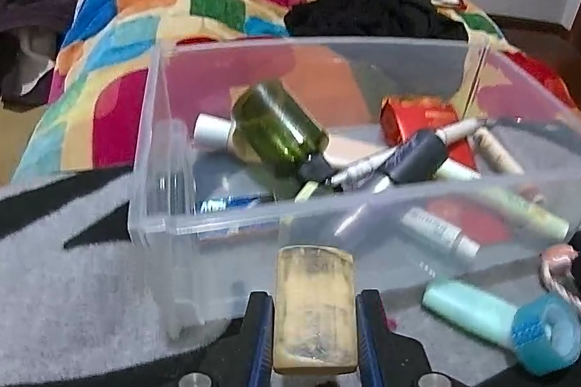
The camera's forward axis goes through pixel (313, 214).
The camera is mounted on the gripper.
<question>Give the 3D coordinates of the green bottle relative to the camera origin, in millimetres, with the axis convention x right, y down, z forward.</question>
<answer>(-21, -39, 245)</answer>
